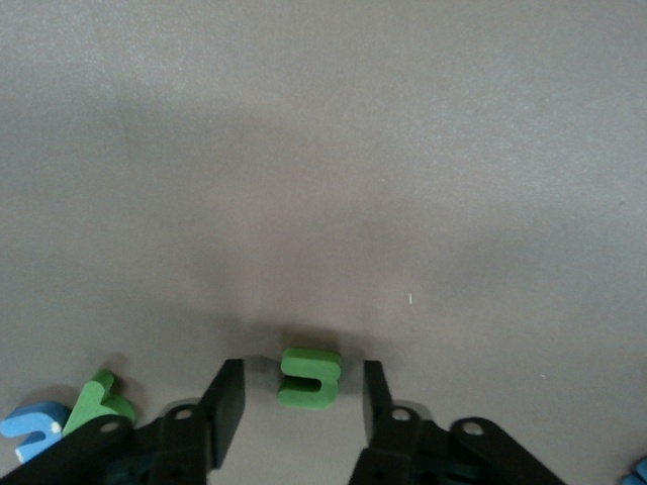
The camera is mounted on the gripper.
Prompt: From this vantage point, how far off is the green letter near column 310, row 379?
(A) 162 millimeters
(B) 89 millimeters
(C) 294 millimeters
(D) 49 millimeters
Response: (A) 162 millimeters

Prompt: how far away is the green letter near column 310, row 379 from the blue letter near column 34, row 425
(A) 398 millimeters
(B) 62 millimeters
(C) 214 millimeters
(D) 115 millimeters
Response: (D) 115 millimeters

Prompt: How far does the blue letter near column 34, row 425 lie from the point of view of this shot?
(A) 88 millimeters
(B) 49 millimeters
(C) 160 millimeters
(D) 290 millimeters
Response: (C) 160 millimeters

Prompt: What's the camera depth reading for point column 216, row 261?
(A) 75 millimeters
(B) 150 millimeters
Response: (B) 150 millimeters

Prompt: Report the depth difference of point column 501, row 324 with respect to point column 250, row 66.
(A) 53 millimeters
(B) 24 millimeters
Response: (B) 24 millimeters

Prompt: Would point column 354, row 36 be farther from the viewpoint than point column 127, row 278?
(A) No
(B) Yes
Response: (A) No

